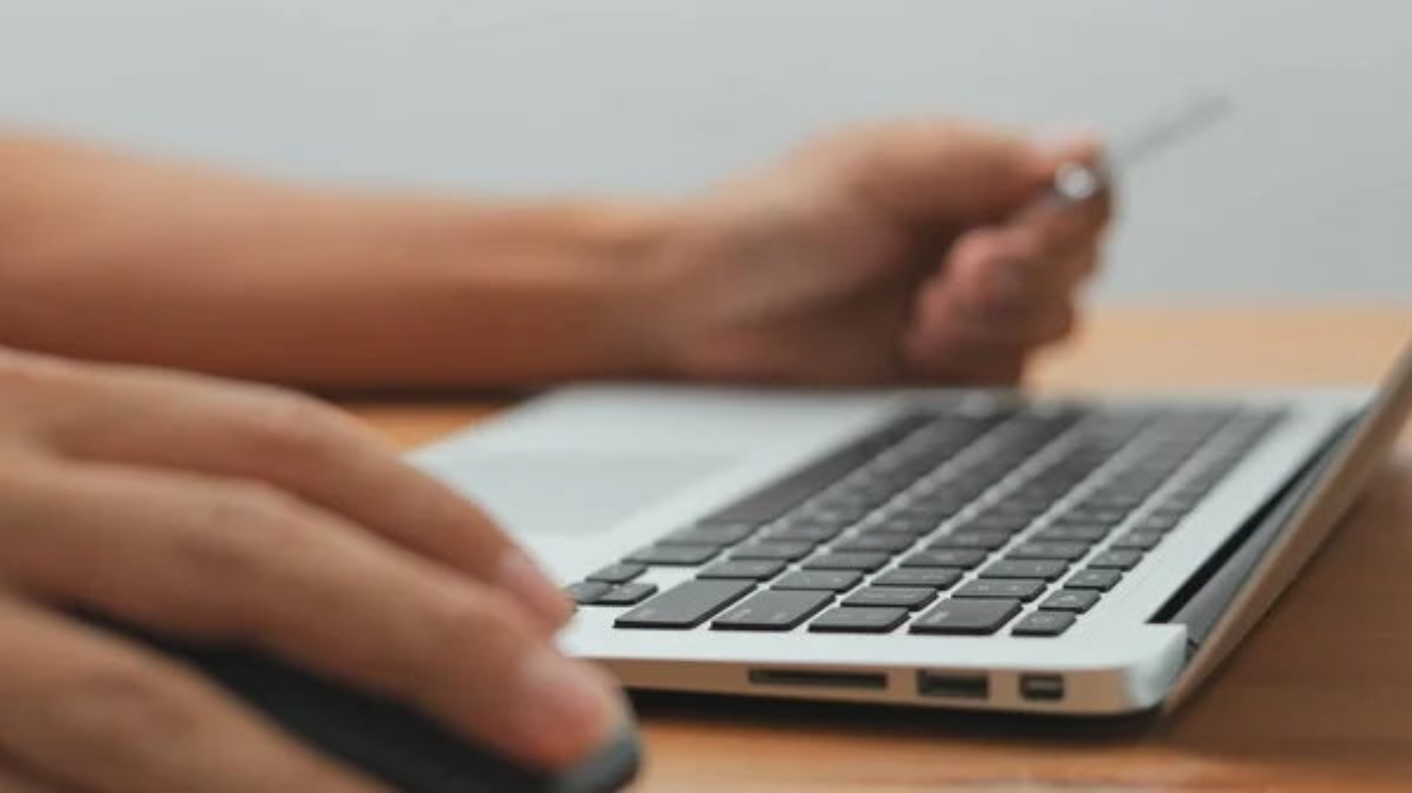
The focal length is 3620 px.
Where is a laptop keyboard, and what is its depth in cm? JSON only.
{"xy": [942, 525], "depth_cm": 94.1}
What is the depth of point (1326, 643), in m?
0.862
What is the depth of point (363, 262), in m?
1.309
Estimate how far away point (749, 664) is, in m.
0.813
